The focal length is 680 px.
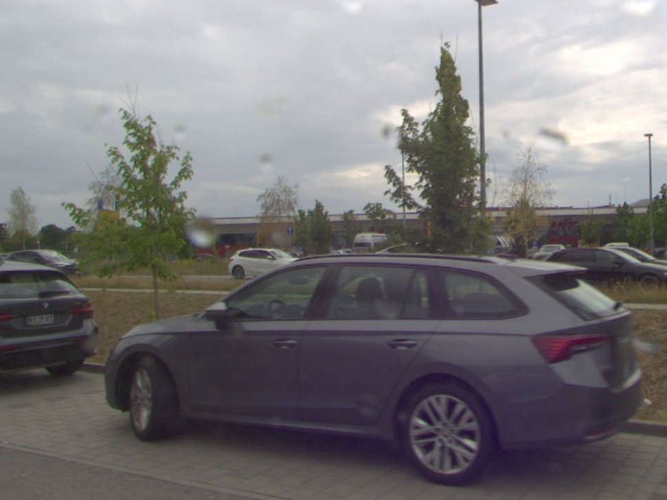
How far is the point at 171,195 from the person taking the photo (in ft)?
51.8

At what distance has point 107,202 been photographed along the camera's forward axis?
57.6 metres

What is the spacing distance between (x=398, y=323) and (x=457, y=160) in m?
6.70

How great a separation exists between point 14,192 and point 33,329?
57.1 metres

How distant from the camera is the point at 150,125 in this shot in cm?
1508

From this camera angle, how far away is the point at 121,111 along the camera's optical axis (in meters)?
14.8

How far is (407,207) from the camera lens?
11306 mm

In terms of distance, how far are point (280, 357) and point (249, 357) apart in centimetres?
28

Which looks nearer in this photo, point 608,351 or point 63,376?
point 608,351

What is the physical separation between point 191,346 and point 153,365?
1.35 ft

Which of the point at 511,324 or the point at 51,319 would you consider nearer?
the point at 511,324

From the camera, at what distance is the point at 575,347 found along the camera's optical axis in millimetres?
4010

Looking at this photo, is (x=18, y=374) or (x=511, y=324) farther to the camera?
(x=18, y=374)

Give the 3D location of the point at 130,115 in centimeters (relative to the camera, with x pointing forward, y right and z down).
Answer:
(1514, -416, -273)

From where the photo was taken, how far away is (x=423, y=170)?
1145 centimetres

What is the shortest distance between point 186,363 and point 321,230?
160 ft

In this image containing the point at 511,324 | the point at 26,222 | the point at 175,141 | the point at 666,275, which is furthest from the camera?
the point at 26,222

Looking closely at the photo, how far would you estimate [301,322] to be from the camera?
501 centimetres

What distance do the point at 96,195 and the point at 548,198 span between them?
3467 centimetres

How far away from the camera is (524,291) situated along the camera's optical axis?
4.28m

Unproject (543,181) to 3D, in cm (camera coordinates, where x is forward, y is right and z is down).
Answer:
(4014, 1286, -403)

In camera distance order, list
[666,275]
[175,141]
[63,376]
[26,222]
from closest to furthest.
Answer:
[63,376], [175,141], [666,275], [26,222]

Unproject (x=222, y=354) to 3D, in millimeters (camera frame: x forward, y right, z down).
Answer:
(5344, -815, 761)
